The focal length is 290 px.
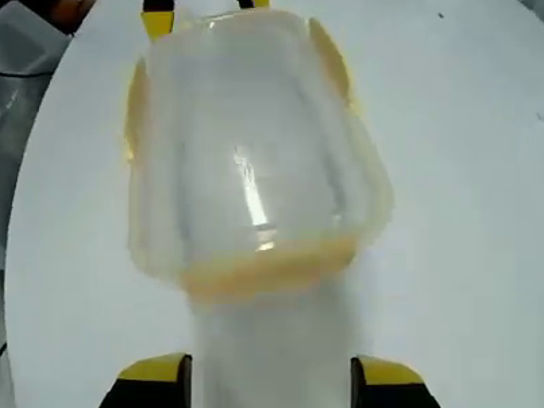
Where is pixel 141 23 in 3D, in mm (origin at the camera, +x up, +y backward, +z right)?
(275, -333, -190)

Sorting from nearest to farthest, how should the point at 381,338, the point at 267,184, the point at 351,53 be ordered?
the point at 381,338 → the point at 267,184 → the point at 351,53

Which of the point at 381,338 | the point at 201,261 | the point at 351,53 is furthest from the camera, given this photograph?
the point at 351,53

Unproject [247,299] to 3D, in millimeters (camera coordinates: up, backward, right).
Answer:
(-55, -158, -14)

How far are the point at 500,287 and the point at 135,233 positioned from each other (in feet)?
0.846

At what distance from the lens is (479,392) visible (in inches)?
4.56

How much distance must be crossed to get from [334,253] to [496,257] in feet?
0.403

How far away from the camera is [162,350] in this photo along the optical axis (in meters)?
0.147

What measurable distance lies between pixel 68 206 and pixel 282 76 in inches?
8.57

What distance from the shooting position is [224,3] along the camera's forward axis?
1.072 feet

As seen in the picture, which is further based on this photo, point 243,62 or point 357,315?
point 243,62

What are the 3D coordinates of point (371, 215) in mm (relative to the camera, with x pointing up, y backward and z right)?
(-6, -175, 64)

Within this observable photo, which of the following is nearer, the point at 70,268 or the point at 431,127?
the point at 70,268

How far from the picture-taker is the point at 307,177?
0.190 m

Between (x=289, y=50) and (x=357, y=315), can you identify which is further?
(x=289, y=50)

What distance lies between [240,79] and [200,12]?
0.182 meters

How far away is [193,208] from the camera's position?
18.6 cm

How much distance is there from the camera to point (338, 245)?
168 millimetres

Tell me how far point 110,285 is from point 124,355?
0.049 meters

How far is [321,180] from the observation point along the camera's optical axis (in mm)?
189

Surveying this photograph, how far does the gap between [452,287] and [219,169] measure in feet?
0.578

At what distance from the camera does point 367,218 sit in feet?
0.574

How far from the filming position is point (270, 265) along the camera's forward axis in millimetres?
165
